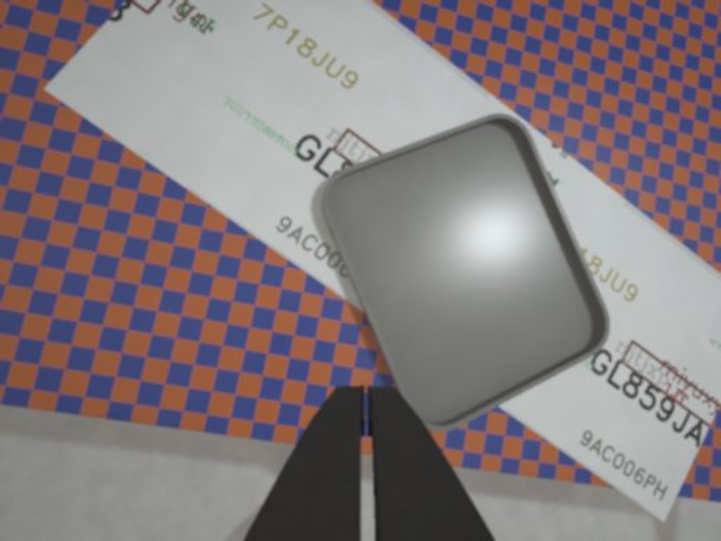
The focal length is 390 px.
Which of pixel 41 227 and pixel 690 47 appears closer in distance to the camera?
pixel 41 227

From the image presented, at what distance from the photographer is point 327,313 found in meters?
0.32

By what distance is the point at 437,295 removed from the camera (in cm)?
32.8

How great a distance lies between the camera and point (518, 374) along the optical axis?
0.33 m

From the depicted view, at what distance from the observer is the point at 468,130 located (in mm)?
343

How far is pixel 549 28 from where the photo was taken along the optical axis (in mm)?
371

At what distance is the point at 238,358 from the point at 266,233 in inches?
3.98

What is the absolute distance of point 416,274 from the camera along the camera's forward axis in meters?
0.33

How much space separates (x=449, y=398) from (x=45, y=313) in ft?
1.03

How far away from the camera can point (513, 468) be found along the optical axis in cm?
32.9

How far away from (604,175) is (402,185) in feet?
0.66

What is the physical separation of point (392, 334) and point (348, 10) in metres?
0.28

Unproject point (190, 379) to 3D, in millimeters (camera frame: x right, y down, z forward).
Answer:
(-129, 83, 295)

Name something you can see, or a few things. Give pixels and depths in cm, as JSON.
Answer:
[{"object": "tray", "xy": [465, 268], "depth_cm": 33.4}]

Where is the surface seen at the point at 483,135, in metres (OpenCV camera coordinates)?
(0.110, -0.121, 0.347)

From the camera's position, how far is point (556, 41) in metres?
0.37

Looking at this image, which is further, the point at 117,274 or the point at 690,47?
the point at 690,47
